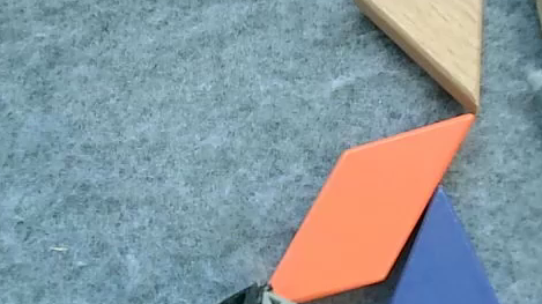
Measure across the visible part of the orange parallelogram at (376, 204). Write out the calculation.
Real size ≈ 2.5 cm
Edge pixels: (329, 178), (414, 226)
Size in pixels = √((414 − 329)² + (226 − 178)²) = 98 px
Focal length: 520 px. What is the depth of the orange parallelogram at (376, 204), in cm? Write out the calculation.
Distance from the camera = focal length × real size / size in pixels = 520 × 2.5 / 98 = 13.3 cm
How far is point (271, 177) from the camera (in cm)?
14.8
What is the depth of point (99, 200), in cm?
15.8
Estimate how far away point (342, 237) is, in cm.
13.2
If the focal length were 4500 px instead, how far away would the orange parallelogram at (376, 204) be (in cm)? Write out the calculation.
Distance from the camera = focal length × real size / size in pixels = 4500 × 2.5 / 98 = 114.8 cm
